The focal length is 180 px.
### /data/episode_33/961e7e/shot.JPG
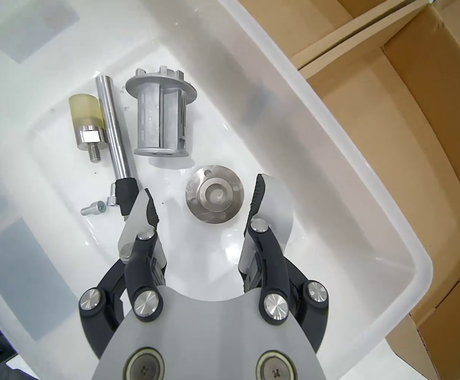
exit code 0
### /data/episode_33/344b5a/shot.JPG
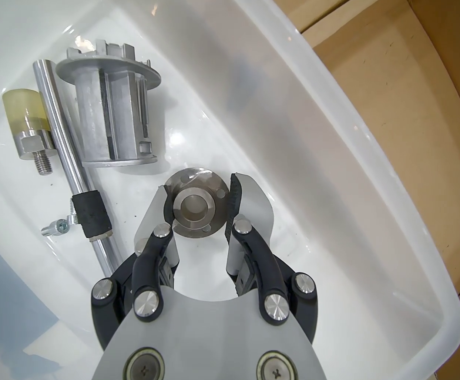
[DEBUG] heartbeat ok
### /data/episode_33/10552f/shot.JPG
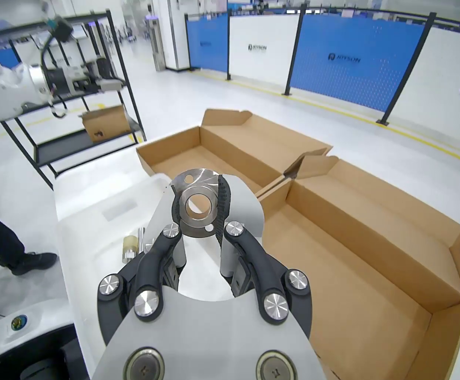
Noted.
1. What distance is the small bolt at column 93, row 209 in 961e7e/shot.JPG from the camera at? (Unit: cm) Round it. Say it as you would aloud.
sixteen centimetres
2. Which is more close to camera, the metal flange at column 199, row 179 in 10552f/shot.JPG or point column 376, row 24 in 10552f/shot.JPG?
the metal flange at column 199, row 179 in 10552f/shot.JPG
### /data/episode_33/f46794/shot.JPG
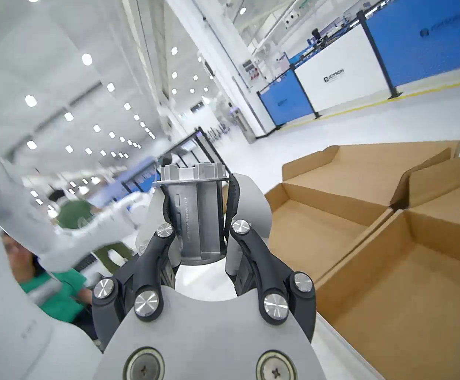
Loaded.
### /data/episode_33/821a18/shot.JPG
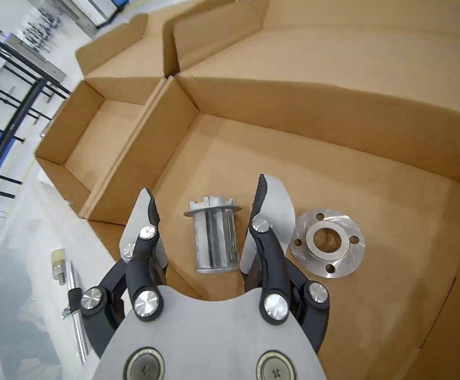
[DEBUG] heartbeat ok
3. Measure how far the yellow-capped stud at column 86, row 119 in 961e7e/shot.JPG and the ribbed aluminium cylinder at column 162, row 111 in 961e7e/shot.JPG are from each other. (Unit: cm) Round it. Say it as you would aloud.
eight centimetres
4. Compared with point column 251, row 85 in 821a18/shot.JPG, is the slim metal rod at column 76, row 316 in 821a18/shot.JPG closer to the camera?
no
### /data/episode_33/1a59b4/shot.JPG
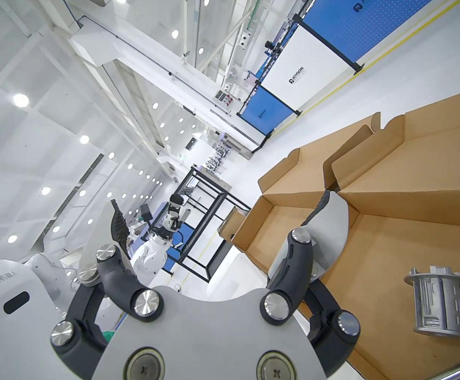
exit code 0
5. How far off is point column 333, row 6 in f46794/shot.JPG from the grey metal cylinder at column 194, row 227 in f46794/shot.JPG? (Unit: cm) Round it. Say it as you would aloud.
four hundred seventy-nine centimetres
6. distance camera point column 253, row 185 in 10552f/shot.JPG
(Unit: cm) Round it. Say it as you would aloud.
forty-six centimetres
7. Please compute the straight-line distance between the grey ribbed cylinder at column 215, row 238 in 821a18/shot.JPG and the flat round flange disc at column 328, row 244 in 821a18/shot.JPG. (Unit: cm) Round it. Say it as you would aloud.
ten centimetres
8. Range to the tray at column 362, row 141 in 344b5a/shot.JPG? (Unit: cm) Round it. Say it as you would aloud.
five centimetres
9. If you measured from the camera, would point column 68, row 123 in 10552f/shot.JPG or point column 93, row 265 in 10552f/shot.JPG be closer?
point column 93, row 265 in 10552f/shot.JPG
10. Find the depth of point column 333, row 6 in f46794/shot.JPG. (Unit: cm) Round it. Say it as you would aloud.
two hundred ninety-two centimetres
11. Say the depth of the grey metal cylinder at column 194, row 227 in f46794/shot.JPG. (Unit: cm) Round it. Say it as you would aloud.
eleven centimetres
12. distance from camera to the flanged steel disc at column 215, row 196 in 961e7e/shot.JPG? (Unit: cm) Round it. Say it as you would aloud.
eighteen centimetres
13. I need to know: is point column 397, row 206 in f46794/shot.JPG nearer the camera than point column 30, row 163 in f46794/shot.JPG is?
yes
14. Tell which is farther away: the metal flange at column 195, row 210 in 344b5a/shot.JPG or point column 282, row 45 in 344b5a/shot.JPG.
the metal flange at column 195, row 210 in 344b5a/shot.JPG
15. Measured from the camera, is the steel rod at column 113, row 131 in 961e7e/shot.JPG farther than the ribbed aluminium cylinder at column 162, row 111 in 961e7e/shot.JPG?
yes
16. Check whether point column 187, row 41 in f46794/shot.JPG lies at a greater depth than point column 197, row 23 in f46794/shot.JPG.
yes
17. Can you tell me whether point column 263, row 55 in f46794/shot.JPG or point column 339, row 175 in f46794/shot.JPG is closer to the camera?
point column 339, row 175 in f46794/shot.JPG
